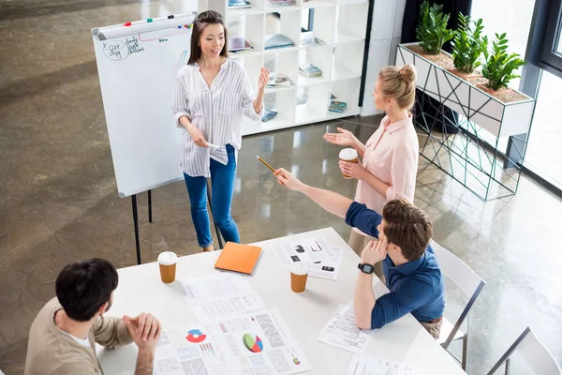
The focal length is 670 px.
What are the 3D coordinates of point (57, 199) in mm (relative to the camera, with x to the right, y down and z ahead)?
(-1646, 86, 4969)

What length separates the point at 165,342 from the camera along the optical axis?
2.59 metres

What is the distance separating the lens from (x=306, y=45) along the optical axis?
19.1 ft

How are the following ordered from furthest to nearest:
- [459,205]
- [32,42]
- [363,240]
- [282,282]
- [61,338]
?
[32,42] > [459,205] > [363,240] > [282,282] > [61,338]

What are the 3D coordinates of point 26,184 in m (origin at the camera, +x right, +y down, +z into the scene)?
(-1.93, -0.02, 5.12)

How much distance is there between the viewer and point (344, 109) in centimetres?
638

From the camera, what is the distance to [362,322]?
2.70m

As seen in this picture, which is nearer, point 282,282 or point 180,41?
point 282,282

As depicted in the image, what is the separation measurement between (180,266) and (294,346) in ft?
2.25

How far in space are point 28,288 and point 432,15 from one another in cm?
370

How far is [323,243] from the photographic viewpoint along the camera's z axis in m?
3.23

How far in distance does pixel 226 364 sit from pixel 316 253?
32.0 inches

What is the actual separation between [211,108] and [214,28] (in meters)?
0.44

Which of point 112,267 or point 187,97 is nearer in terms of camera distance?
point 112,267

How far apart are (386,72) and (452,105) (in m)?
2.29

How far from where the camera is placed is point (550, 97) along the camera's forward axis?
545 centimetres

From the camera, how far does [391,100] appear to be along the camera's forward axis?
321 cm

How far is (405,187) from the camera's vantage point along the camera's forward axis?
316 cm

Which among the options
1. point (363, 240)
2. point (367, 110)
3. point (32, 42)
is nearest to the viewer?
point (363, 240)

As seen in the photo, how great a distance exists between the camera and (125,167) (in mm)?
3963

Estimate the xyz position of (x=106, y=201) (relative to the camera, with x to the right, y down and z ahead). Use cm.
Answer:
(-129, 10, 499)

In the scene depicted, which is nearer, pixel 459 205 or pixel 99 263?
pixel 99 263

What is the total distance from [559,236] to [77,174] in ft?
12.0
